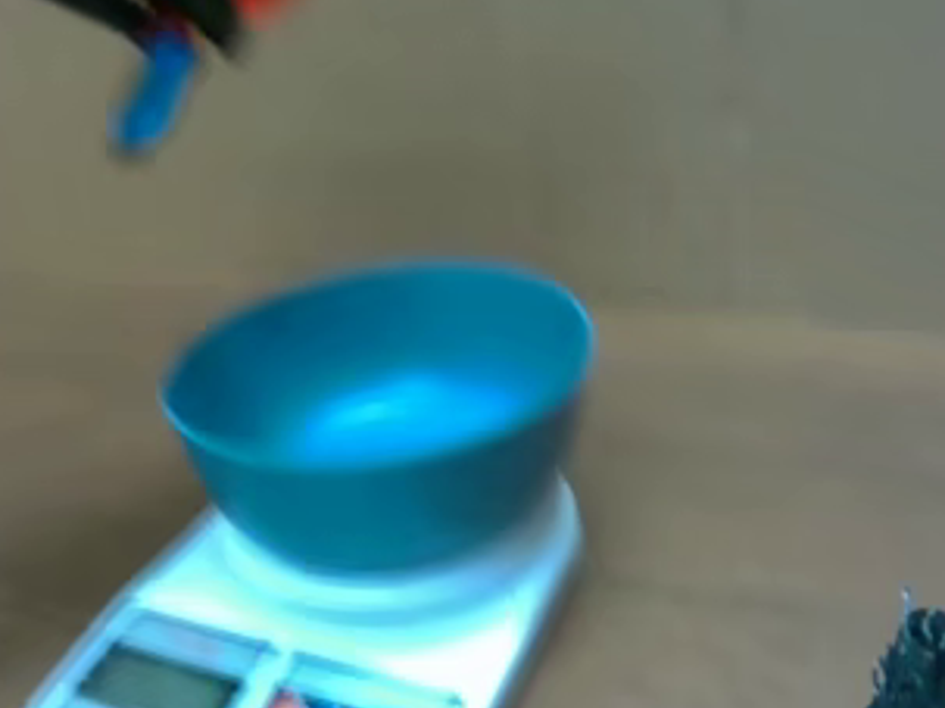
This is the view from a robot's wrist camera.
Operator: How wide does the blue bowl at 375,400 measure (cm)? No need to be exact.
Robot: 15 cm
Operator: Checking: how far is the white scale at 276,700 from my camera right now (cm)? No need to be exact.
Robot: 34 cm
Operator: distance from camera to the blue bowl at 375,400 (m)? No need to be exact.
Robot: 0.47 m
